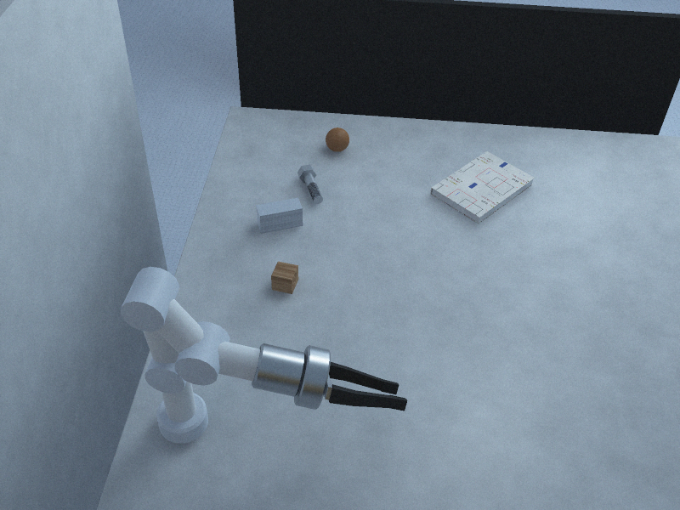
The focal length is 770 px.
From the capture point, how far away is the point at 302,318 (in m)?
1.310

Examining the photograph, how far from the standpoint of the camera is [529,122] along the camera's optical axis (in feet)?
6.283

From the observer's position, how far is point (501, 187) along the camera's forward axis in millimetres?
1549

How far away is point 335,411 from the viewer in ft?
3.859

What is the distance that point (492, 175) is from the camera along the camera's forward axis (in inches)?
62.06

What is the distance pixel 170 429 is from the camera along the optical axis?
110.8 centimetres

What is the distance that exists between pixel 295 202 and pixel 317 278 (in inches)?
6.60

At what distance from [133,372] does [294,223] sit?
2.387 ft

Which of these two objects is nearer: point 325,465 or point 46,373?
point 325,465

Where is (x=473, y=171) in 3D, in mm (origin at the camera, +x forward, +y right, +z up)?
(1585, 274, 172)

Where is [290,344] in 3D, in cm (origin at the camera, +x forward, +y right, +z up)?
(126.8, -8.2, -14.8)

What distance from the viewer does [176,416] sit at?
110.5cm

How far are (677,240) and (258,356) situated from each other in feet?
2.985

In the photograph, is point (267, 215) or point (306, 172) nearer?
point (267, 215)

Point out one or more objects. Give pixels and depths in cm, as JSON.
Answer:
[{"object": "book", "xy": [482, 187], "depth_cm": 154.8}, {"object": "block", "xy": [285, 277], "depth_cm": 132.6}, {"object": "bolt", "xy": [310, 182], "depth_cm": 153.4}, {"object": "ball", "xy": [337, 139], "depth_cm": 161.3}]

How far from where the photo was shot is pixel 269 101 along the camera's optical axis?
1935mm

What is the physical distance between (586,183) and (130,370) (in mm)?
1159

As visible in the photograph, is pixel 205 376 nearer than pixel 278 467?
Yes
